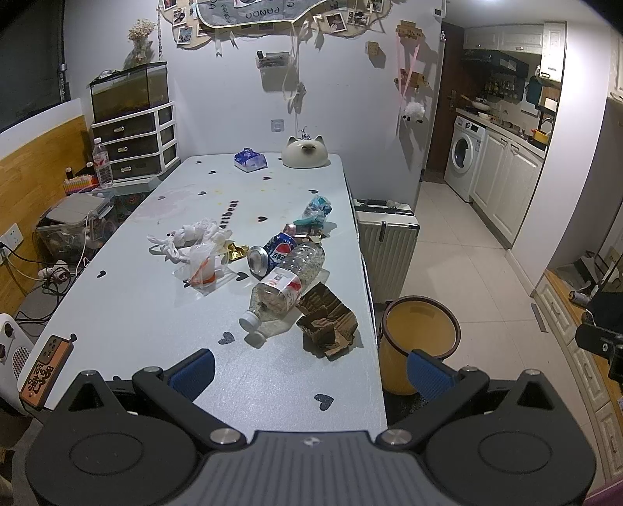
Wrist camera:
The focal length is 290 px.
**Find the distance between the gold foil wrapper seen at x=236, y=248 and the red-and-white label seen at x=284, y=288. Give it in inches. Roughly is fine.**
Around 9 in

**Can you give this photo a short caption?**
A robot gripper faces a white table scattered with litter in a home, with a kitchen area beyond.

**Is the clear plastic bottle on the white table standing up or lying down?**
It is lying on its side.

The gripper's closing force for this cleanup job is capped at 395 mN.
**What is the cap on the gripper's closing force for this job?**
The closing force is capped at 395 mN.

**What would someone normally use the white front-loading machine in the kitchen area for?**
Washing clothes

